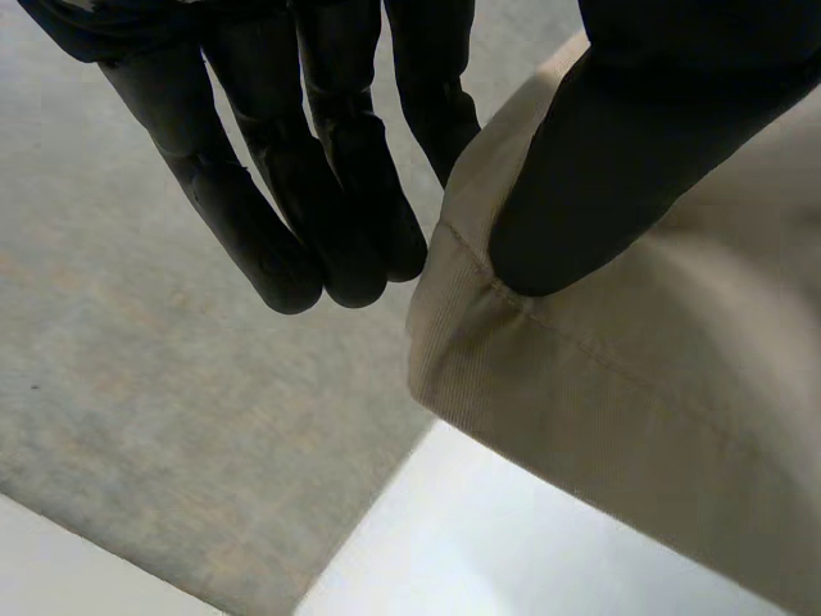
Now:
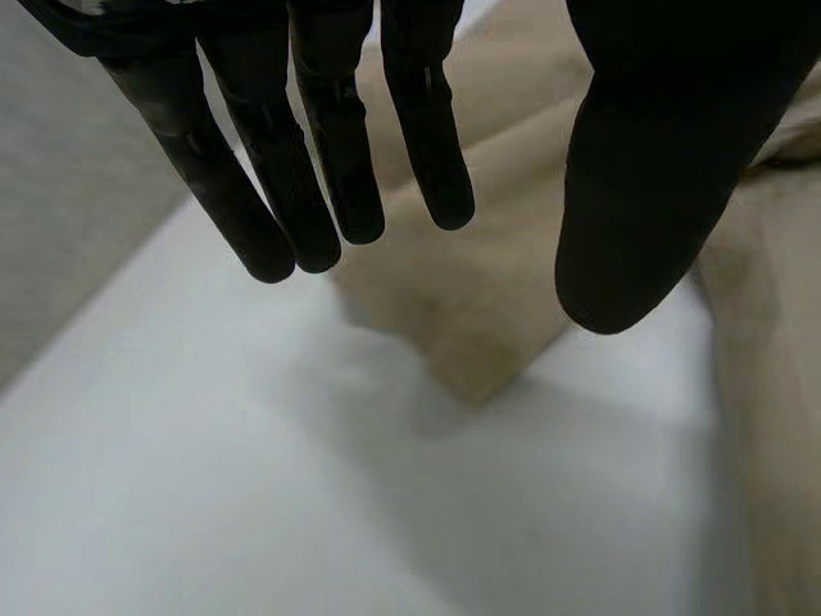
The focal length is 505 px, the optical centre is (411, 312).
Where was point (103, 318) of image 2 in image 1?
[442, 435]
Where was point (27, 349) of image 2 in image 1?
[396, 452]
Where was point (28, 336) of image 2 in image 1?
[397, 444]
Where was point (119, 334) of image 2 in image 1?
[456, 448]
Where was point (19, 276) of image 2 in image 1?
[395, 407]
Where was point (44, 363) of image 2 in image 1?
[408, 462]
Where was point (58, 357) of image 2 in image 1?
[417, 459]
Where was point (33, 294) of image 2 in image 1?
[401, 418]
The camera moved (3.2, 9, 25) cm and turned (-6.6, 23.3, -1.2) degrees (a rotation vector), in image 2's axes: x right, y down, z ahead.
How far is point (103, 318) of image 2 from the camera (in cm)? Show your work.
In image 1: (442, 435)
Lens distortion: small
With the camera's turn undone = (442, 435) rotated by (6.6, -23.3, 1.2) degrees = (229, 378)
Disparity in x = 229 - 103 = 126 px
Pixels from centre = 229 - 411 = -182 px
Depth = (focal length × move right - pixels from centre × move ahead) / disparity = (505 × 3.2 - (-182) × 25) / 126 = (1616 - (-4550)) / 126 = 6166 / 126 = 48.9 cm
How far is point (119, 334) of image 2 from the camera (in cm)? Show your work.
In image 1: (456, 448)
Lens distortion: small
With the camera's turn undone = (456, 448) rotated by (6.6, -23.3, 1.2) degrees = (244, 390)
Disparity in x = 244 - 119 = 125 px
Pixels from centre = 244 - 411 = -167 px
Depth = (focal length × move right - pixels from centre × move ahead) / disparity = (505 × 3.2 - (-167) × 25) / 125 = (1616 - (-4175)) / 125 = 5791 / 125 = 46.3 cm
